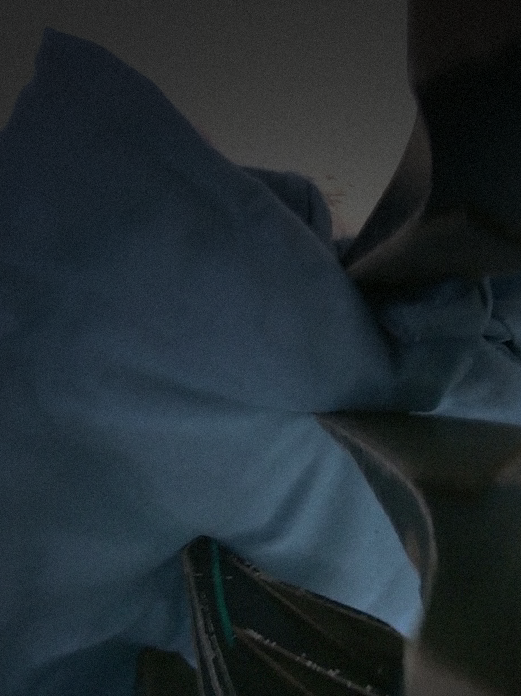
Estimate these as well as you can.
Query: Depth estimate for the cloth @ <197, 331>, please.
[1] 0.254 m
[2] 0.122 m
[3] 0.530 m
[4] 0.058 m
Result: [2] 0.122 m
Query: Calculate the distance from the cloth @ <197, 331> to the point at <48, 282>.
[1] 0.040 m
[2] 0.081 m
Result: [1] 0.040 m
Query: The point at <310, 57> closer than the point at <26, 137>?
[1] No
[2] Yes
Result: [1] No
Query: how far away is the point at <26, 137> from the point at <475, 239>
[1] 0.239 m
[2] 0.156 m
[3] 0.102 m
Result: [3] 0.102 m
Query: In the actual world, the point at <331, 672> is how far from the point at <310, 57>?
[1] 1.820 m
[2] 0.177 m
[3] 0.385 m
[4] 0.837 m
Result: [2] 0.177 m
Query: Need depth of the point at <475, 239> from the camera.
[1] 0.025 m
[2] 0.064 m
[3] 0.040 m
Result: [2] 0.064 m
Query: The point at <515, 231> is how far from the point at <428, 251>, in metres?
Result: 0.013 m.
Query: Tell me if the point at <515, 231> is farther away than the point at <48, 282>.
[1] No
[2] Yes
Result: [1] No
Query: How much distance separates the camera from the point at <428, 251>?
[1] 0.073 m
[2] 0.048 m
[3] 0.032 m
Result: [1] 0.073 m
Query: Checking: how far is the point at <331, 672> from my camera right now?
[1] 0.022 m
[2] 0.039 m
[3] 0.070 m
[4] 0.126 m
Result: [4] 0.126 m
